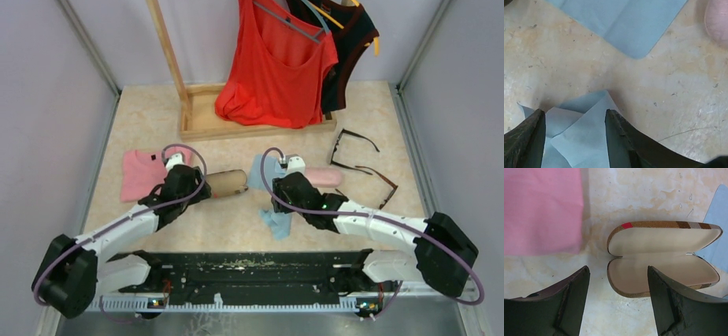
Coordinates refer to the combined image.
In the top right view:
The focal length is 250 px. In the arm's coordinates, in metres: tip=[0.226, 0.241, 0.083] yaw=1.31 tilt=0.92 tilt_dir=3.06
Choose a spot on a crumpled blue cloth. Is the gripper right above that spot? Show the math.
Crumpled blue cloth: pixel (576, 160)
Going straight down, the gripper lands at: (590, 107)
Offset right in the picture: about -0.015 m
Offset up in the picture: about -0.046 m
Picture right, in the arm's axes = (cos(yaw), sin(yaw)) = (cos(1.31), sin(1.31)) = (0.258, 0.966)
Picture up, in the arm's axes = (-sin(yaw), cos(yaw)) = (-0.966, 0.258)
Move = offset right * picture right + offset up * picture up = -0.015 * (0.258, 0.966) + (-0.046) * (-0.966, 0.258) = (0.041, -0.026) m
Target = tip + move = (0.226, 0.241) + (0.041, -0.026) = (0.267, 0.215) m
Distance to move = sqrt(0.041^2 + (-0.026)^2) = 0.049 m
Lined up (within 0.02 m)? 0.049 >= 0.02, so no
